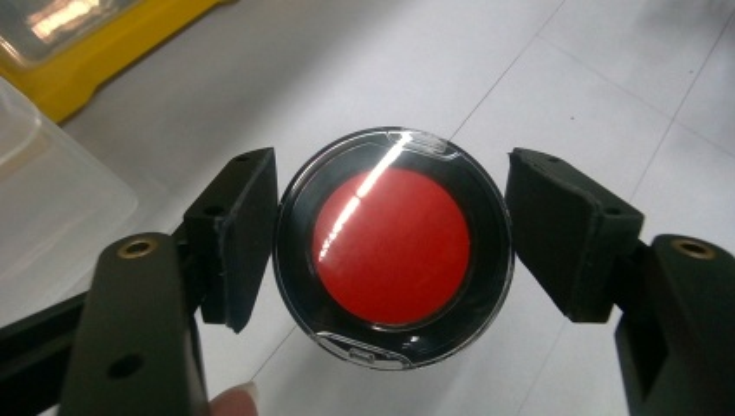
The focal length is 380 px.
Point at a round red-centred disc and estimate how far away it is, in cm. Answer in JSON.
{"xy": [390, 236], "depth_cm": 8.7}
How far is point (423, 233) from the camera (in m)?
0.088
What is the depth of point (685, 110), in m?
0.221
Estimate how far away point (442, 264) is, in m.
0.086
